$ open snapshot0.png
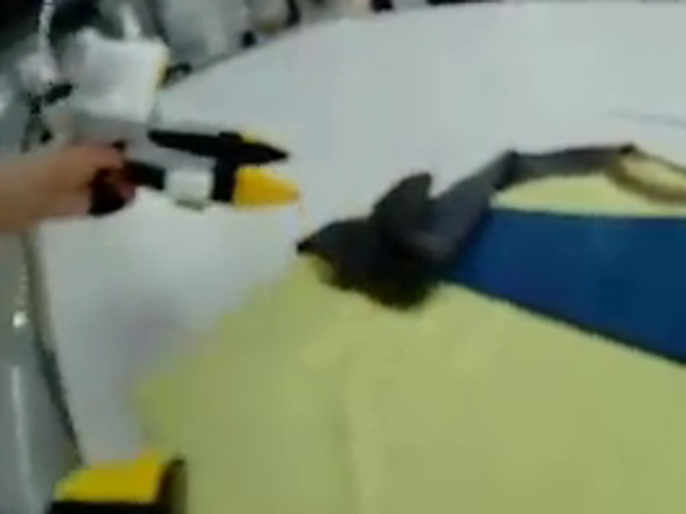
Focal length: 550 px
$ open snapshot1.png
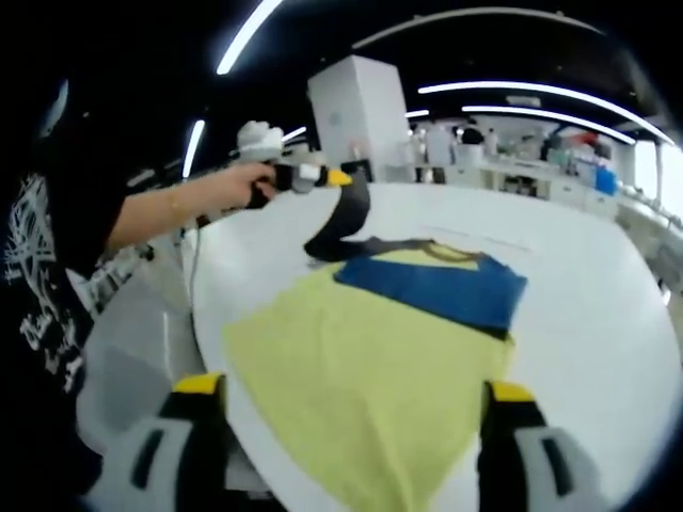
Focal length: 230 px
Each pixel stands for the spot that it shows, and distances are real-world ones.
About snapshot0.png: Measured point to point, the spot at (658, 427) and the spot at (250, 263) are 34.5 cm apart.
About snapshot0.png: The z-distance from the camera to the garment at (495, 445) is 23.5 cm.
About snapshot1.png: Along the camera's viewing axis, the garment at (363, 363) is 23.2 cm out.
